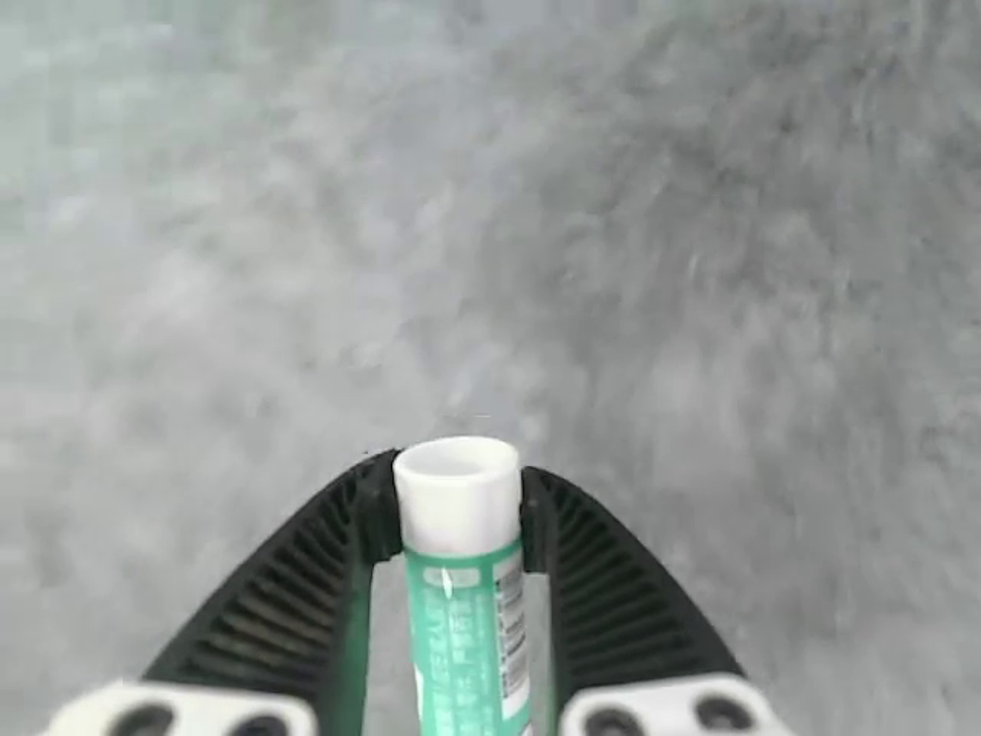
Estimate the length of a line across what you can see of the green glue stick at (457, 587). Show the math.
Actual span ≈ 2.0 cm
Opposite edges: (408, 590), (521, 584)
Span in pixels = √((521 - 408)² + (590 - 584)²) = 113 px
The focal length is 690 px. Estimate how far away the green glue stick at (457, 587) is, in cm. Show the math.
Depth = focal length · actual span / span in pixels = 690 · 2.0 / 113 = 12.2 cm
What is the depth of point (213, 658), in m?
0.083
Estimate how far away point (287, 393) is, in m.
0.160
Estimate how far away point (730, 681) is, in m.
0.078
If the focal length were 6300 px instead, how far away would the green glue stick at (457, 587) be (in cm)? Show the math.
Depth = focal length · actual span / span in pixels = 6300 · 2.0 / 113 = 111.5 cm
